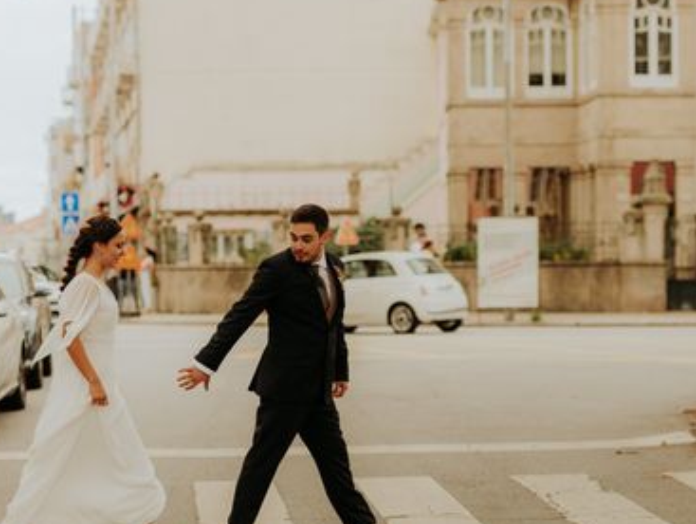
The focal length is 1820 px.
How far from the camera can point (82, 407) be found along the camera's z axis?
8.93 m

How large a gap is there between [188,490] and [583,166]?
1391 inches

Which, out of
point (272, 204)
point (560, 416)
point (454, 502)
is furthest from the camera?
point (272, 204)

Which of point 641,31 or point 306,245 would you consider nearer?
point 306,245

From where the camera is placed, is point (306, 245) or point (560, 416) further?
point (560, 416)

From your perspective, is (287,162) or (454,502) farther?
(287,162)

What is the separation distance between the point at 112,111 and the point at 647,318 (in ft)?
122

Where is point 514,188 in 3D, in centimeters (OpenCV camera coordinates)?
(431, -188, 4708)

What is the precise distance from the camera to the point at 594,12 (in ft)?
149

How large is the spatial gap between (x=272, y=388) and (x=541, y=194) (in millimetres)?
38753

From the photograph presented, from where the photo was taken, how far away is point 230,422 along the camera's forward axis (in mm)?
16495

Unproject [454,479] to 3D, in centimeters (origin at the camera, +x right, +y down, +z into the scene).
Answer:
(72, 148, 1231)

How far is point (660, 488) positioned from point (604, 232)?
31696mm

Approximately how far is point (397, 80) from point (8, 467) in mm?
42745

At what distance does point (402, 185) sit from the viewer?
50641mm

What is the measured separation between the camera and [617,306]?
41.6 metres

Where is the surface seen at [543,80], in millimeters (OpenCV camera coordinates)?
(5045, -4673, 47167)

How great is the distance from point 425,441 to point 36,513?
627 centimetres

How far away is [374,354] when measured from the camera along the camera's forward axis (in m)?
26.6

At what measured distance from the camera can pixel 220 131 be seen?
5488cm

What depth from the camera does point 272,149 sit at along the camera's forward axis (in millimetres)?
54428

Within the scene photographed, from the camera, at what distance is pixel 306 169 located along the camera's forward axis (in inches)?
2132

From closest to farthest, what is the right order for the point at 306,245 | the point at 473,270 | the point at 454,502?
1. the point at 306,245
2. the point at 454,502
3. the point at 473,270
